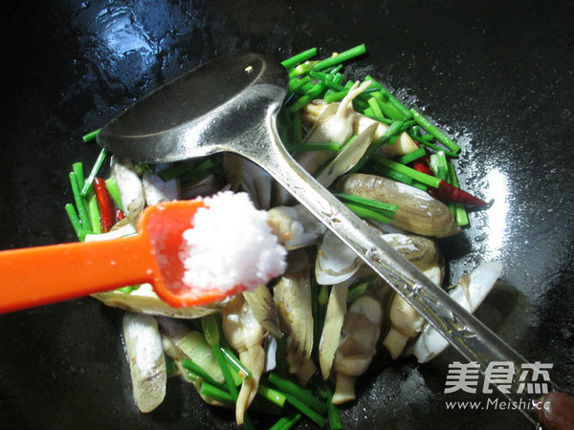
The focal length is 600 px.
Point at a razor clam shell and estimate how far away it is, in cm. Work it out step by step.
Pixel: (154, 304)
Edge pixels: (92, 295), (219, 311)
Span in pixels = sqrt((219 - 92)**2 + (311 - 295)**2) = 128 px
Physical span ~ 6.3 cm
Depth = focal length * physical span / span in pixels = 600 * 6.3 / 128 = 29.5 cm
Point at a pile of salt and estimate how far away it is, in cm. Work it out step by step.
Pixel: (231, 246)
Edge pixels: (184, 238), (286, 253)
Span in pixels = sqrt((286 - 184)**2 + (253 - 238)**2) = 103 px
Physical span ~ 3.5 cm
Depth = focal length * physical span / span in pixels = 600 * 3.5 / 103 = 20.4 cm
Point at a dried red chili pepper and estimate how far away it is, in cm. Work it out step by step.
Pixel: (449, 189)
Edge pixels: (412, 167), (487, 205)
Span in pixels = sqrt((487 - 412)**2 + (205 - 167)**2) = 84 px
Physical span ~ 4.4 cm
Depth = focal length * physical span / span in pixels = 600 * 4.4 / 84 = 31.4 cm
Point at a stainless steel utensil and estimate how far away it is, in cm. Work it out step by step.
Pixel: (251, 132)
Edge pixels: (163, 86), (538, 396)
Span in pixels = sqrt((538 - 163)**2 + (396 - 86)**2) = 487 px
Physical span ~ 23.2 cm
Depth = focal length * physical span / span in pixels = 600 * 23.2 / 487 = 28.6 cm
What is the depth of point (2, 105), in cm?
32.2
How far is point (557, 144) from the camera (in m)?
0.299
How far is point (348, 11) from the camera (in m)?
0.350
